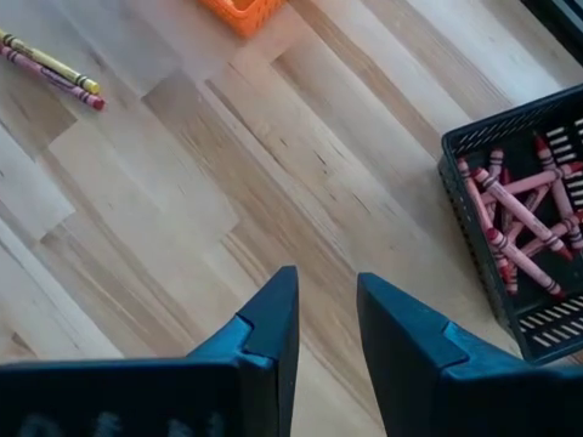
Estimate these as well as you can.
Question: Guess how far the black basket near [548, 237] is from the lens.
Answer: Approximately 26.7 cm.

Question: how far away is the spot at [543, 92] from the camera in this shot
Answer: Approximately 30.3 cm.

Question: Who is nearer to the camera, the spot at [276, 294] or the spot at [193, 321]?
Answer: The spot at [276, 294].

